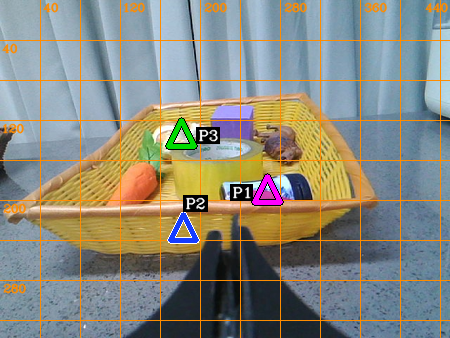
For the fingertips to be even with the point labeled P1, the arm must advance 180 millimeters.
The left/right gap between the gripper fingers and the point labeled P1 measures 35 millimeters right.
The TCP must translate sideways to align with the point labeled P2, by 35 millimeters left.
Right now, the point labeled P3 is 436 millimeters from the gripper tips.
